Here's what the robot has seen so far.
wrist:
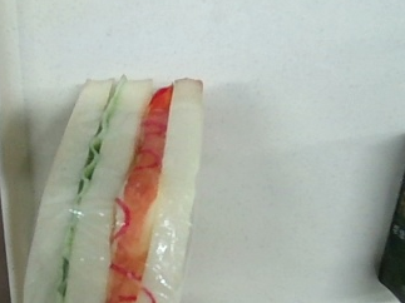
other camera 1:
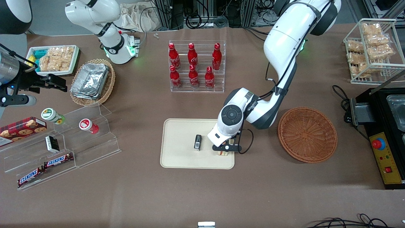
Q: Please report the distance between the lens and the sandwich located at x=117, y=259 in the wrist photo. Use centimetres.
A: 12.6
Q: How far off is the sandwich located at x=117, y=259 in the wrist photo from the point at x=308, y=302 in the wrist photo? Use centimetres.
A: 14.4
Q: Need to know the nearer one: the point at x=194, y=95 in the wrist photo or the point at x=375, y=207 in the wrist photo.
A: point at x=194, y=95 in the wrist photo
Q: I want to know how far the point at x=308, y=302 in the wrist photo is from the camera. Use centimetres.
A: 24.0
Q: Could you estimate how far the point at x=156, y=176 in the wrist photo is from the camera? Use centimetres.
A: 13.8
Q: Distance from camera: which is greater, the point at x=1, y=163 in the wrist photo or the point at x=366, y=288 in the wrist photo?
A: point at x=366, y=288 in the wrist photo
